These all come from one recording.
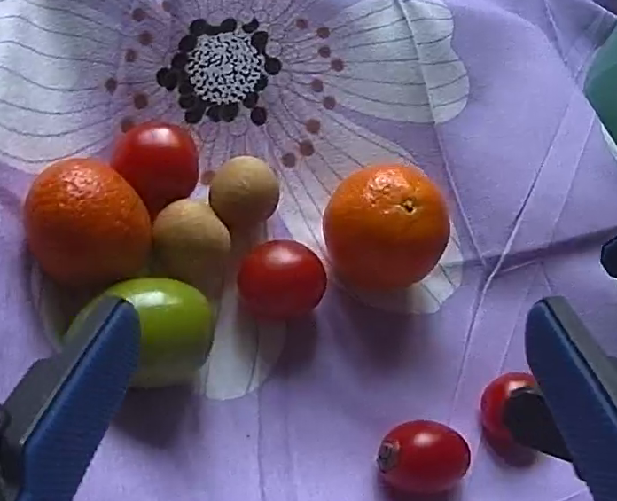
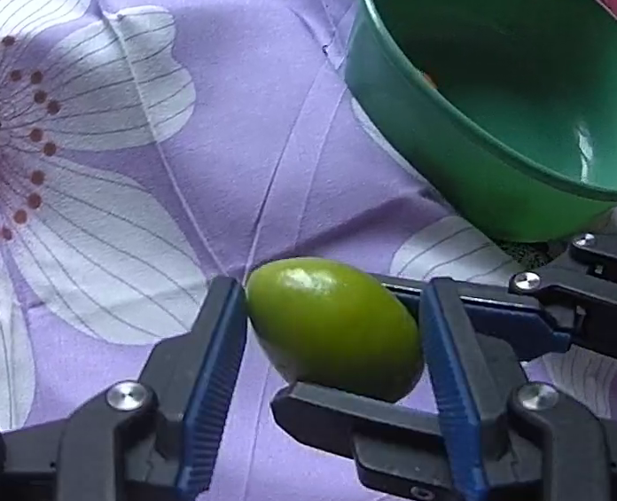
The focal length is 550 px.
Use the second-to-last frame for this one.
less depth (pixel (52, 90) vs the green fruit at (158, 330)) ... green fruit at (158, 330)
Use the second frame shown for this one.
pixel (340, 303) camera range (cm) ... 11.7
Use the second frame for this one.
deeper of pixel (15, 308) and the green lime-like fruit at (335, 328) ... pixel (15, 308)
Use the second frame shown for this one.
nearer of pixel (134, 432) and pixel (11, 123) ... pixel (134, 432)
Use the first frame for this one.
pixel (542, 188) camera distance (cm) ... 23.0
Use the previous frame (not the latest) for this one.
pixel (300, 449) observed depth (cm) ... 16.9
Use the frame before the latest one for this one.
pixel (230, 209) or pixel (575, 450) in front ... pixel (575, 450)
